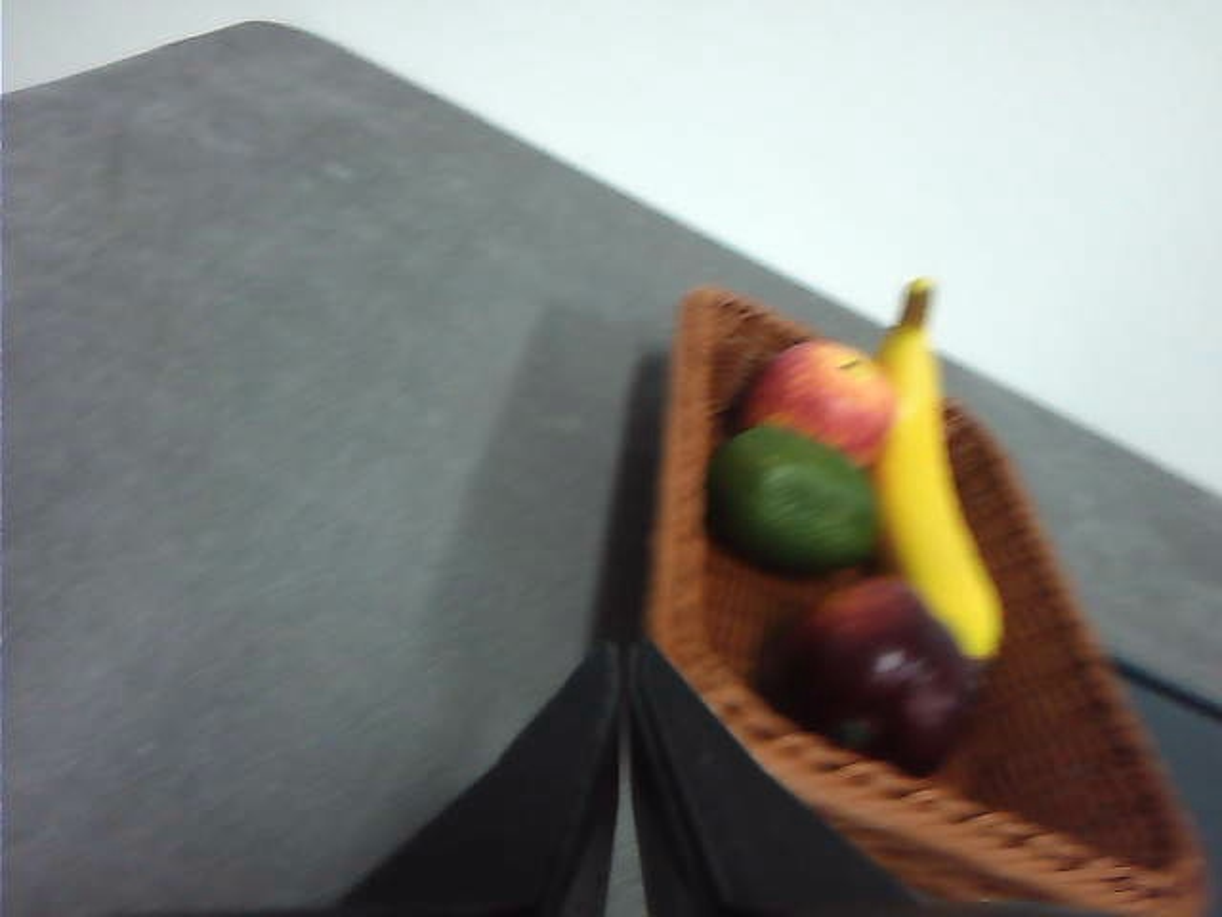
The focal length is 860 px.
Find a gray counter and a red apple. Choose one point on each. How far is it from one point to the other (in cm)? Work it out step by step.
Gray counter: at (289, 480), depth ≈ 29.9 cm
Red apple: at (821, 400), depth ≈ 39.1 cm
Difference across the image ≈ 20.7 cm
Depth difference = 39.1 - 29.9 = 9.2 cm
Straight-line distance = √(difference across the image² + depth difference²) = √(20.7² + 9.2²) = 22.7 cm
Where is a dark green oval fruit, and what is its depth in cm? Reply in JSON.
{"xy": [793, 501], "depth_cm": 34.4}
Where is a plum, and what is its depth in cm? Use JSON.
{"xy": [869, 669], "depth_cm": 28.7}
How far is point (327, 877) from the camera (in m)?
0.210
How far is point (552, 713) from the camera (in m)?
0.099
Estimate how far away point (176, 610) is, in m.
0.244
